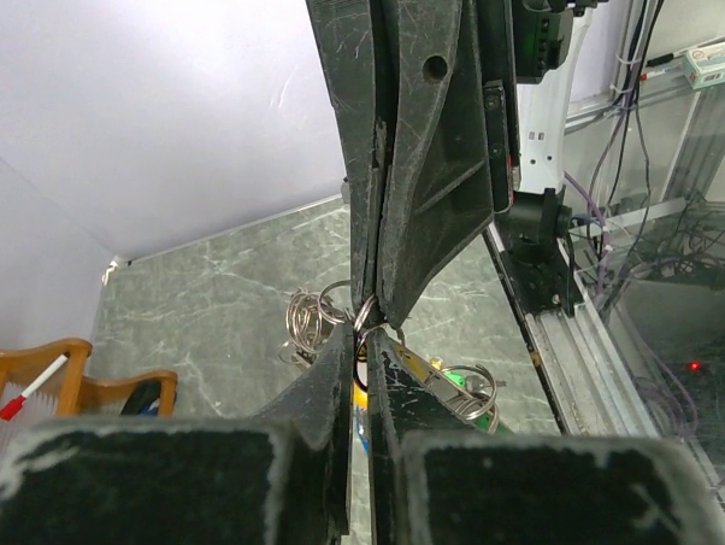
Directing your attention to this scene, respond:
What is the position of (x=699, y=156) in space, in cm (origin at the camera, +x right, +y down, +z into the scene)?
(62.5, -21.6, 86.3)

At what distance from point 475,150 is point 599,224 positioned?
0.598 meters

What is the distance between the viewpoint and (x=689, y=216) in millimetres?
757

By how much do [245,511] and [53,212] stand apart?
983mm

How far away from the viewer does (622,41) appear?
737 millimetres

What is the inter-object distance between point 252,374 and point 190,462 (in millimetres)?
712

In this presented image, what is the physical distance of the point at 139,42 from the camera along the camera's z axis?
0.658 metres

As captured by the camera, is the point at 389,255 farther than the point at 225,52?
No

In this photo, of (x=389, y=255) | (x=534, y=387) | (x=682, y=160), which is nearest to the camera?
(x=389, y=255)

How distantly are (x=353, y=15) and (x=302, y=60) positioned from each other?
2.009 ft

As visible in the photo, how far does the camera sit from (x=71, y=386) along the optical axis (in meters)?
0.592

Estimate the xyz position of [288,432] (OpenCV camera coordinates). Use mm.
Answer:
(-6, 12, 36)

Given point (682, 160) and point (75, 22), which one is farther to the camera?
point (682, 160)

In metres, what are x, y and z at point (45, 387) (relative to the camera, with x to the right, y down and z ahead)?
(-0.421, 0.153, 0.621)

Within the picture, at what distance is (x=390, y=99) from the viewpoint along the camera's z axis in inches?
6.18

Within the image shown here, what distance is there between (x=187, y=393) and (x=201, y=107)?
1.469 ft

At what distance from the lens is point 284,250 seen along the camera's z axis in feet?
2.751

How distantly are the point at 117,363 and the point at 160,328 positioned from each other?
0.091m

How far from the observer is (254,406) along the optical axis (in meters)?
0.682

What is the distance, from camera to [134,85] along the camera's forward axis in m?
0.704

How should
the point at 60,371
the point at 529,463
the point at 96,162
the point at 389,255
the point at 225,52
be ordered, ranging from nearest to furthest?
the point at 529,463 → the point at 389,255 → the point at 60,371 → the point at 225,52 → the point at 96,162

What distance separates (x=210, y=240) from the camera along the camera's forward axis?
909 mm

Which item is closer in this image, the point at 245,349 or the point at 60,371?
the point at 60,371
